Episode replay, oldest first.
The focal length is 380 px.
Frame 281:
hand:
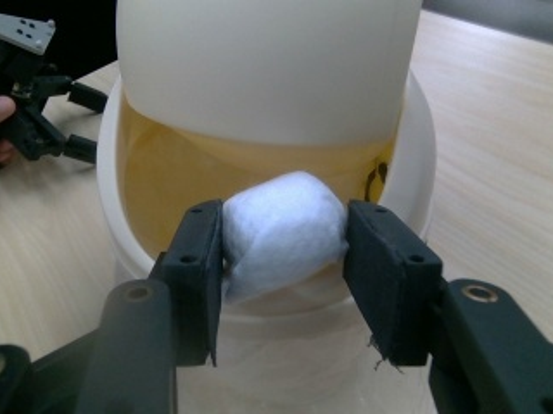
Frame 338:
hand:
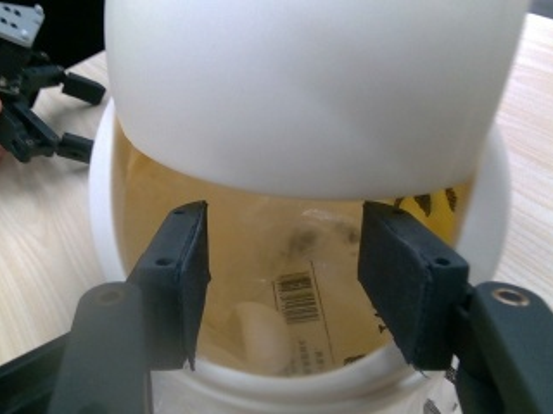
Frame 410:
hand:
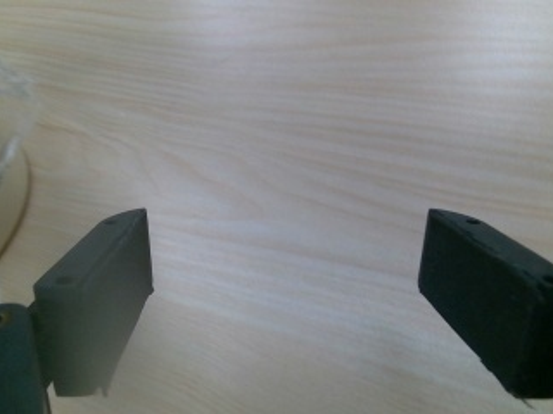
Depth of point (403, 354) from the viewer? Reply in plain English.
Point (403, 354) sits about 5.6 in away.
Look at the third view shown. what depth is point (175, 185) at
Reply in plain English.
Point (175, 185) sits about 7.6 in away.
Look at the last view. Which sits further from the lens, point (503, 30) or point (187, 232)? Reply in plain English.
Point (503, 30) is further.
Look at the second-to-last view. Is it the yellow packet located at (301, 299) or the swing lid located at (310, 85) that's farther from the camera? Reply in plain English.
I think the yellow packet.
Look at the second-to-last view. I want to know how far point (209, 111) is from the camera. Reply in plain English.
I'd estimate 3.2 in.
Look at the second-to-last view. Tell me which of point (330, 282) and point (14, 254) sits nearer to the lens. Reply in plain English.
The nearer one is point (330, 282).
